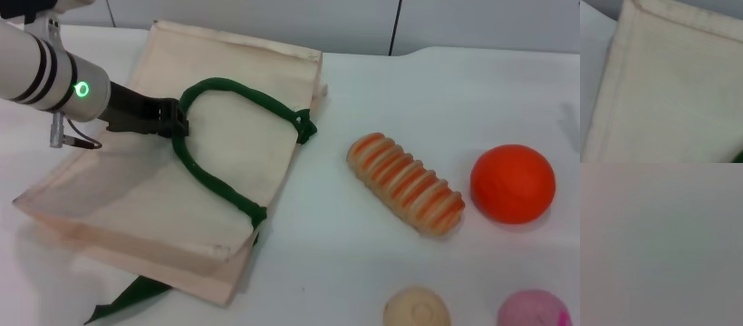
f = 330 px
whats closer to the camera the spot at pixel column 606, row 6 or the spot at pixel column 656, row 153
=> the spot at pixel column 656, row 153
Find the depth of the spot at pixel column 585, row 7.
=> About 30.2cm from the camera.
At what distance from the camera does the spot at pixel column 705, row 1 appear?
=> Looks like 33.5cm.
